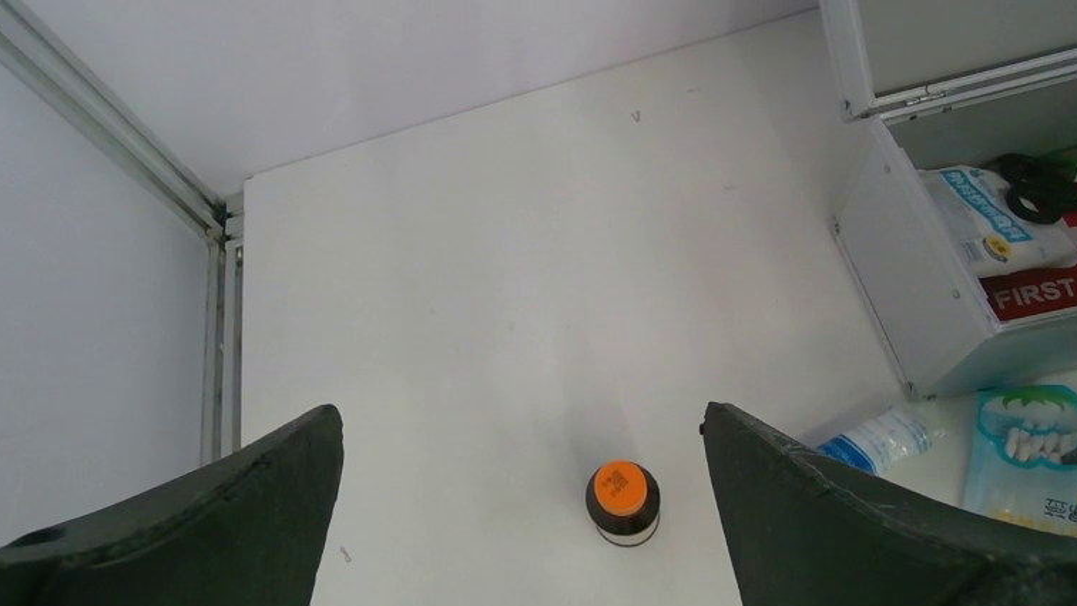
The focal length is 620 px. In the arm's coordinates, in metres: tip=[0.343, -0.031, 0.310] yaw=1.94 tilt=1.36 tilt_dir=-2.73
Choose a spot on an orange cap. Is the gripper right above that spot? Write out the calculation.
Orange cap: pixel (621, 488)
Spot straight below the gripper: (612, 571)
Error right in the picture ≈ 0.014 m
Error up in the picture ≈ 0.032 m
Picture right, in the arm's axes = (cos(yaw), sin(yaw)) = (cos(1.94), sin(1.94)) = (-0.361, 0.933)
Picture up, in the arm's axes = (-sin(yaw), cos(yaw)) = (-0.933, -0.361)
Move = error right × picture right + error up × picture up = 0.014 × (-0.361, 0.933) + 0.032 × (-0.933, -0.361) = (-0.035, 0.002) m
Target = tip + move = (0.343, -0.031) + (-0.035, 0.002) = (0.308, -0.029) m
Distance to move = √((-0.035)² + 0.002²) = 0.035 m
Lined up (within 0.02 m)? 0.035 ≥ 0.02, so no
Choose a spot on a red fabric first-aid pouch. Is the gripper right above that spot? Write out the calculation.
Red fabric first-aid pouch: pixel (1027, 293)
Spot straight below the gripper: (612, 571)
Error right in the picture ≈ 0.286 m
Error up in the picture ≈ 0.160 m
Picture right, in the arm's axes = (cos(yaw), sin(yaw)) = (cos(1.94), sin(1.94)) = (-0.361, 0.933)
Picture up, in the arm's axes = (-sin(yaw), cos(yaw)) = (-0.933, -0.361)
Move = error right × picture right + error up × picture up = 0.286 × (-0.361, 0.933) + 0.160 × (-0.933, -0.361) = (-0.253, 0.209) m
Target = tip + move = (0.343, -0.031) + (-0.253, 0.209) = (0.090, 0.178) m
Distance to move = √((-0.253)² + 0.209²) = 0.328 m
Lined up (within 0.02 m)? 0.328 ≥ 0.02, so no
